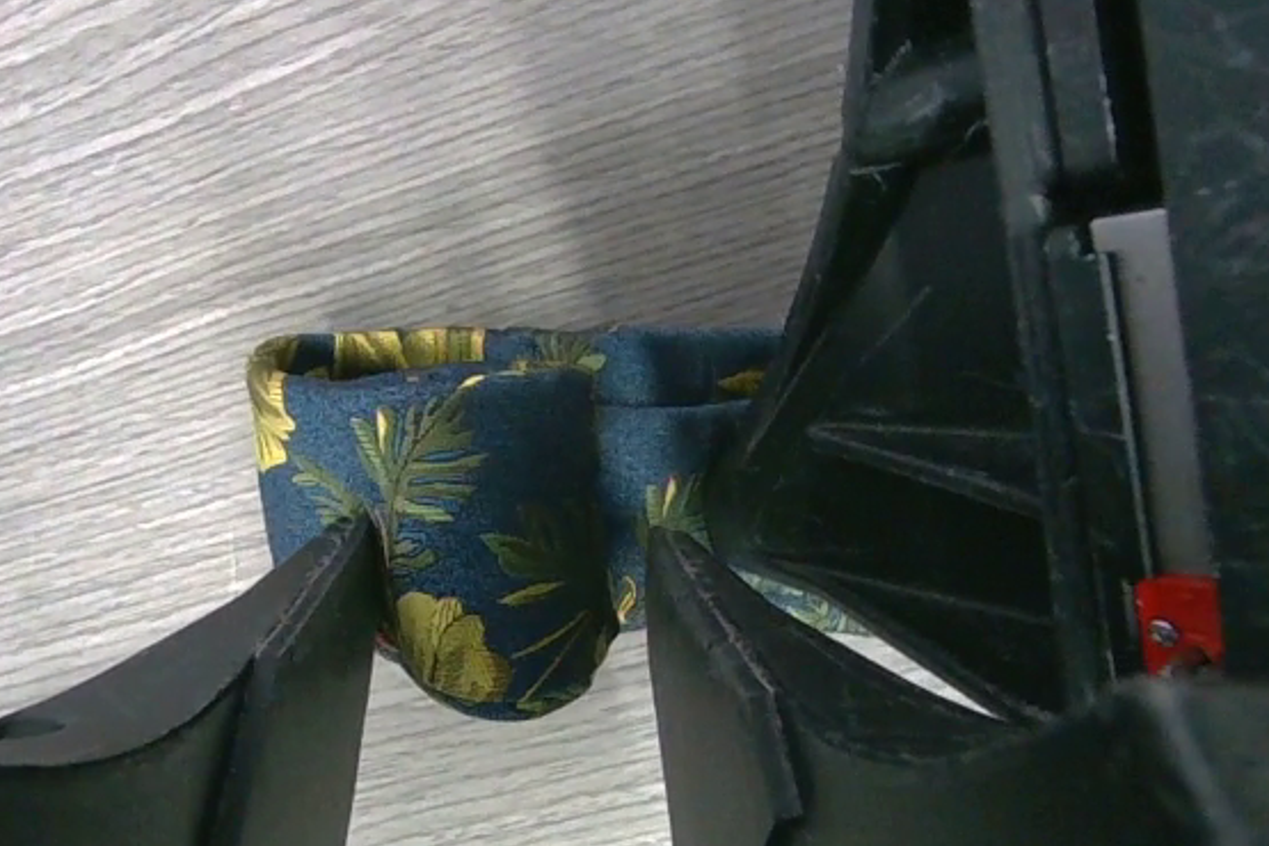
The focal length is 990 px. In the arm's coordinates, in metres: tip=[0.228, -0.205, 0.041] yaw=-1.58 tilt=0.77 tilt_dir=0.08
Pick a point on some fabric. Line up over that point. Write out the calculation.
Fabric: pixel (515, 444)
Spot straight below the gripper: (508, 552)
Error right in the picture ≈ 0.003 m
Error up in the picture ≈ 0.019 m
Picture right, in the arm's axes = (cos(yaw), sin(yaw)) = (cos(-1.58), sin(-1.58)) = (-0.009, -1.000)
Picture up, in the arm's axes = (-sin(yaw), cos(yaw)) = (1.000, -0.009)
Move = error right · picture right + error up · picture up = 0.003 · (-0.009, -1.000) + 0.019 · (1.000, -0.009) = (0.019, -0.003) m
Target = tip + move = (0.228, -0.205) + (0.019, -0.003) = (0.247, -0.208) m
Distance to move = √(0.019² + (-0.003)²) = 0.019 m
Lined up before moving (within 0.02 m)? 0.019 < 0.02, so yes
